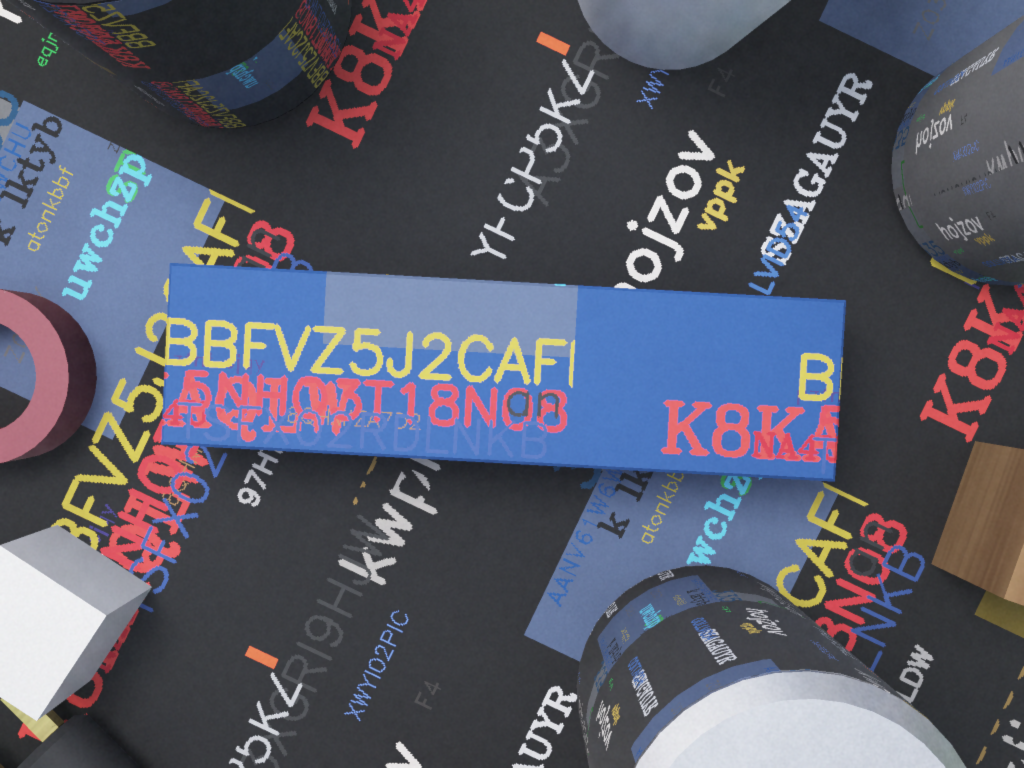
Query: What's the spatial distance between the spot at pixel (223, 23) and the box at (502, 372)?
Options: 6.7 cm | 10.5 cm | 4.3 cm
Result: 10.5 cm
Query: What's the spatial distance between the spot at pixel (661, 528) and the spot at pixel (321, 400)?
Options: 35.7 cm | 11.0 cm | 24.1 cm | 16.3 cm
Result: 11.0 cm
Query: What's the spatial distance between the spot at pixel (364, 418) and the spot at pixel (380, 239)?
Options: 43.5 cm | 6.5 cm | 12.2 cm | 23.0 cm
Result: 6.5 cm
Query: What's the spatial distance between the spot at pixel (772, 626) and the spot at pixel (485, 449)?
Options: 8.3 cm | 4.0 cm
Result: 8.3 cm
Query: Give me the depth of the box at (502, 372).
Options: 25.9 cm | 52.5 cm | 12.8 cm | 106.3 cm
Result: 25.9 cm
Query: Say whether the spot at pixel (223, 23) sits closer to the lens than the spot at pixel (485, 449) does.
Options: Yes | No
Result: Yes
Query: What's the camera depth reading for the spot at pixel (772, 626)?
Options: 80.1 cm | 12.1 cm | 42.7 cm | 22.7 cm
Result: 22.7 cm
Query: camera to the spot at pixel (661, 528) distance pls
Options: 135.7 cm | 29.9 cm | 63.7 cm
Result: 29.9 cm
